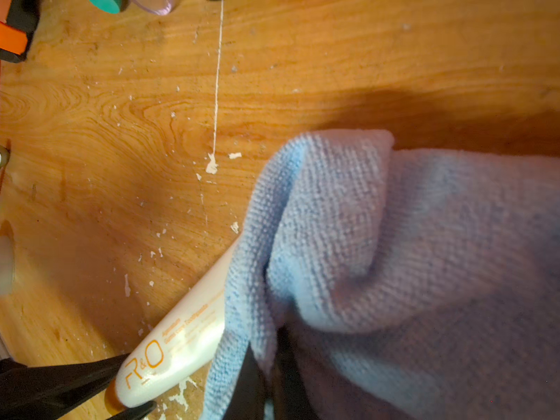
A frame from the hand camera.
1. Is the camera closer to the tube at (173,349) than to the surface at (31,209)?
yes
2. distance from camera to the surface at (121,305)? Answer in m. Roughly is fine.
It's roughly 0.21 meters from the lens.
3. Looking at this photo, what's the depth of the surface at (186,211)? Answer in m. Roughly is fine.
About 0.17 meters from the camera.
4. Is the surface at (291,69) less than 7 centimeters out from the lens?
no
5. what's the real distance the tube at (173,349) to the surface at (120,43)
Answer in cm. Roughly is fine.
I get 25 centimeters.
